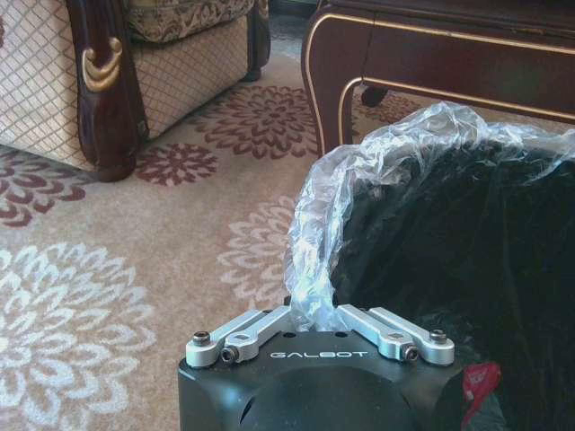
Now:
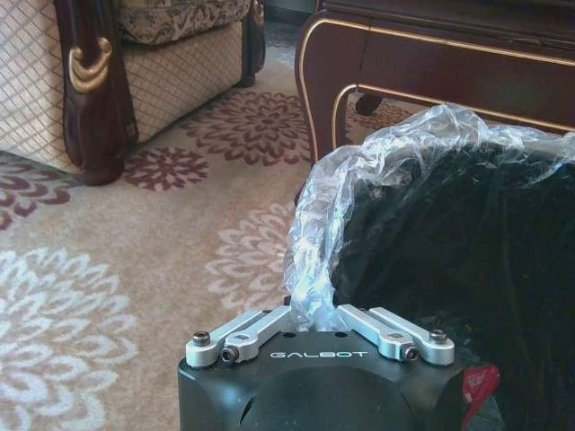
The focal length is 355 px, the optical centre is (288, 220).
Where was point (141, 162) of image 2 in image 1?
[152, 158]
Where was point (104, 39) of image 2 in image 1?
[115, 39]
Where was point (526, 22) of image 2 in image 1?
[529, 13]
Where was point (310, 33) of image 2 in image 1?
[315, 28]
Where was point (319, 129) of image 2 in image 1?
[325, 122]
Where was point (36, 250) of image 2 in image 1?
[56, 245]
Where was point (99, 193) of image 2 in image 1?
[113, 189]
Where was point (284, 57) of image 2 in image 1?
[289, 50]
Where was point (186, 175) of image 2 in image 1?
[196, 170]
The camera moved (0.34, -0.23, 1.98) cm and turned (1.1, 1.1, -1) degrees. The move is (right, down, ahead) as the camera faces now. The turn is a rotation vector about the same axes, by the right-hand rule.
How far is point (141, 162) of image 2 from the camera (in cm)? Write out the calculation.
In image 1: (152, 158)
Lens distortion: small
Without the rotation = (152, 158) rotated by (-1.1, -1.1, 1) degrees = (146, 162)
Parallax in x = 146 − 141 = 5 px, too small to triangulate
Depth ≈ 94.9 cm
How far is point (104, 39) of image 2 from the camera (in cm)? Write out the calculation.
In image 1: (115, 39)
Lens distortion: small
Without the rotation = (115, 39) rotated by (-1.1, -1.1, 1) degrees = (111, 43)
Parallax in x = 111 − 104 = 7 px, too small to triangulate
Depth ≈ 70.8 cm
